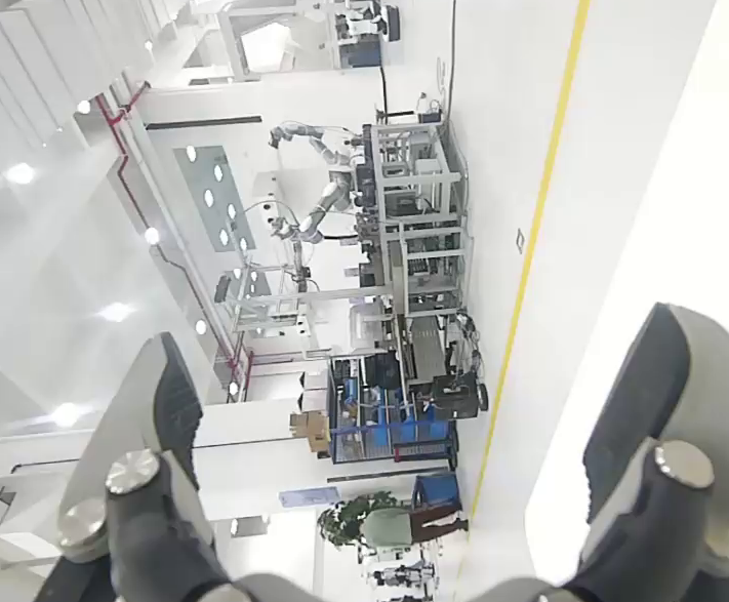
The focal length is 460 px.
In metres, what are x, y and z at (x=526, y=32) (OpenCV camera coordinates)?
(0.910, -1.493, 2.478)

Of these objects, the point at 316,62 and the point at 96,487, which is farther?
the point at 316,62

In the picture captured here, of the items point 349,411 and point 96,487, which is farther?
point 349,411

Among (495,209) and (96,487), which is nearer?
(96,487)

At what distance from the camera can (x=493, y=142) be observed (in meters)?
3.23

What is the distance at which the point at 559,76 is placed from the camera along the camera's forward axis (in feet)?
6.91

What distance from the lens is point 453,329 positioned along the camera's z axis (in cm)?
483.5

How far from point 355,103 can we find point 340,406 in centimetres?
376.7

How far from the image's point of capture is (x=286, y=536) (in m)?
6.69

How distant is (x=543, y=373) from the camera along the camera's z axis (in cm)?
258.9

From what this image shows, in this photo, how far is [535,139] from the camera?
96.40 inches

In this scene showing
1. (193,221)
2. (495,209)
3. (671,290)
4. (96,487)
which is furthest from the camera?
(193,221)

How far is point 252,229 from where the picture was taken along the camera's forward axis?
21.333 ft

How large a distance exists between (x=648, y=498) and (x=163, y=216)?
6.93m

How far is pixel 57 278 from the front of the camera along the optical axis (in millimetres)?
5062

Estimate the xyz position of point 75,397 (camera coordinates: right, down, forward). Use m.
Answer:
(-3.221, 1.089, 5.379)

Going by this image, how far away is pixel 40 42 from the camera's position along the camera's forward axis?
406.5cm

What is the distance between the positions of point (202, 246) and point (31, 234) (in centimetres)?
246.8

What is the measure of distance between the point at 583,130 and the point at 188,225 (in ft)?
19.03

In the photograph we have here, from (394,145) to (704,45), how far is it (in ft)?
14.19

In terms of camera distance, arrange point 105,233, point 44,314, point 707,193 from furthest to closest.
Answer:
point 105,233
point 44,314
point 707,193

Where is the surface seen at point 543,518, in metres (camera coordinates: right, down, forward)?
(0.288, 0.347, 0.704)
